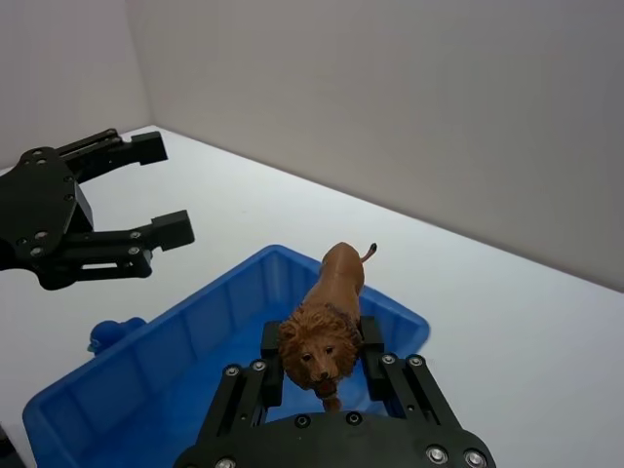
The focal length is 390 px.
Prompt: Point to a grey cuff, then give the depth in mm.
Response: I don't see a grey cuff.

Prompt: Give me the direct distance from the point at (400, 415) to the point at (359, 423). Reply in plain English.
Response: Roughly 25 millimeters in a straight line.

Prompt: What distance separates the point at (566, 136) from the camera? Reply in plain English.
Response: 402 millimeters from the camera.

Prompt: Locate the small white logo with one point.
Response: I'd need a view that shows the small white logo, and this one doesn't.

